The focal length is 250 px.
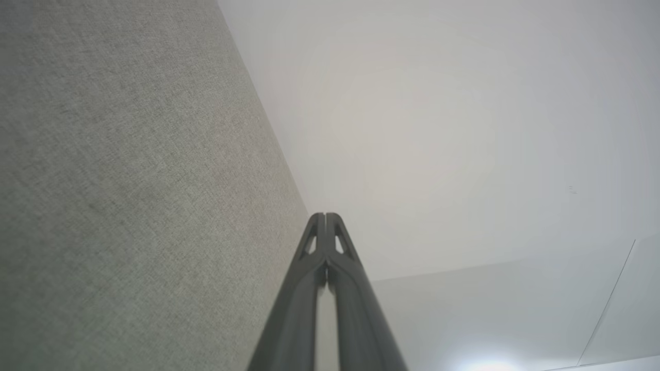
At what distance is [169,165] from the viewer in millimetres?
183

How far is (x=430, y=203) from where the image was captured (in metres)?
0.668

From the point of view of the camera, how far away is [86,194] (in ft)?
0.419

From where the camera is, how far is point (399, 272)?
82.9cm

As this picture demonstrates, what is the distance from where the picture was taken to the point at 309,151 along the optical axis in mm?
647

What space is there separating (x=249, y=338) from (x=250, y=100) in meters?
0.286

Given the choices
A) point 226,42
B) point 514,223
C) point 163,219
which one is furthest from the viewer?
point 514,223

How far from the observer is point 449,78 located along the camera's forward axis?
1.629 feet

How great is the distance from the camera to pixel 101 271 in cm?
12.8

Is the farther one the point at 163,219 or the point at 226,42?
the point at 226,42

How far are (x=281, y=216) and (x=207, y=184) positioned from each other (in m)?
0.147

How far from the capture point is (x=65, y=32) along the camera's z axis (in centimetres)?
13.1

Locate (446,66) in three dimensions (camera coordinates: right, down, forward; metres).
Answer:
(0.231, -0.215, 0.486)

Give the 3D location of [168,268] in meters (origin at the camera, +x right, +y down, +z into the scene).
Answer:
(-0.104, 0.060, 0.164)

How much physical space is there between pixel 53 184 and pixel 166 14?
181 mm

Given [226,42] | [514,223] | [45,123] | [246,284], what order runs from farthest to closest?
[514,223], [226,42], [246,284], [45,123]

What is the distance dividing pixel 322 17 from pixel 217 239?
46.4 centimetres

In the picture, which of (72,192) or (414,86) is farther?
(414,86)

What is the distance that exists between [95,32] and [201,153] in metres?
0.104

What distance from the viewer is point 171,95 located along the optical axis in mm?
202

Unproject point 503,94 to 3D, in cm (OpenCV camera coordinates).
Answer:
(34.5, -16.3, 48.4)

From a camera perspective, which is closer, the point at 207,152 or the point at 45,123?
the point at 45,123

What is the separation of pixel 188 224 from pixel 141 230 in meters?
0.036
